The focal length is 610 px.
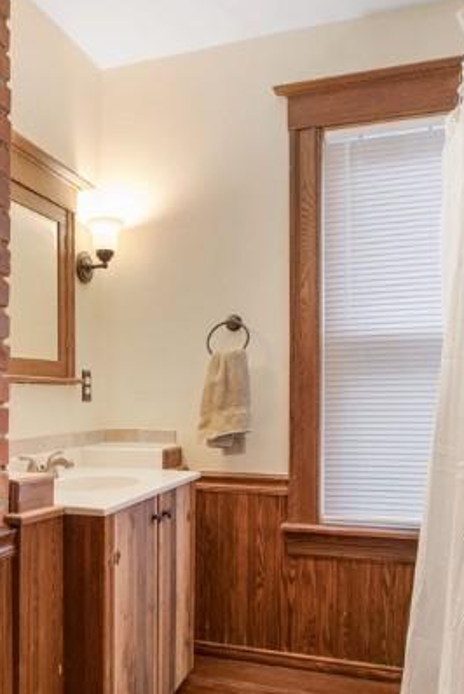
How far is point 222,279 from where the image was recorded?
2.77 metres

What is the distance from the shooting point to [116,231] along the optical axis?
8.96ft

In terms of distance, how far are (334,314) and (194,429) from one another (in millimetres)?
795

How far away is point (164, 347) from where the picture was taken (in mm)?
2810

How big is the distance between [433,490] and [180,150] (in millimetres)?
2084

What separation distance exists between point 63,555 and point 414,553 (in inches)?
57.7

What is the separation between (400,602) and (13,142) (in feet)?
7.50

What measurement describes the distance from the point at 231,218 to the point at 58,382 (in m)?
1.07

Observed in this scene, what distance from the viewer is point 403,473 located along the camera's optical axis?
8.17 feet

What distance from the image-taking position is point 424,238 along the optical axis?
2.54 m

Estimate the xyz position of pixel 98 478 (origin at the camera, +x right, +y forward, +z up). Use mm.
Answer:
(-507, 2219, -503)

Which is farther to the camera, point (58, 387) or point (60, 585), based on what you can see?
point (58, 387)

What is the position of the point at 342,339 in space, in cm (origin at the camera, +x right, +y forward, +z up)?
(45, 261, 2)

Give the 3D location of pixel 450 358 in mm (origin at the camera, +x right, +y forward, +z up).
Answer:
(441, 1290, -30)

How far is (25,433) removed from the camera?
2211 mm

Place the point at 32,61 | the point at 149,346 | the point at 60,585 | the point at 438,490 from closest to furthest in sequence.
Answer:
the point at 438,490 → the point at 60,585 → the point at 32,61 → the point at 149,346

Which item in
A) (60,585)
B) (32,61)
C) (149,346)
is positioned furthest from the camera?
(149,346)

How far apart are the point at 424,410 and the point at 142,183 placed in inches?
63.9

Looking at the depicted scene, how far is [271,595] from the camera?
2542mm

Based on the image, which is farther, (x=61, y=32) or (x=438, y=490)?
(x=61, y=32)

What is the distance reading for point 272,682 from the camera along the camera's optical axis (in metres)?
2.33

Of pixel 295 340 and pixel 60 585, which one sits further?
pixel 295 340

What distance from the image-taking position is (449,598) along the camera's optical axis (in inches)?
44.5
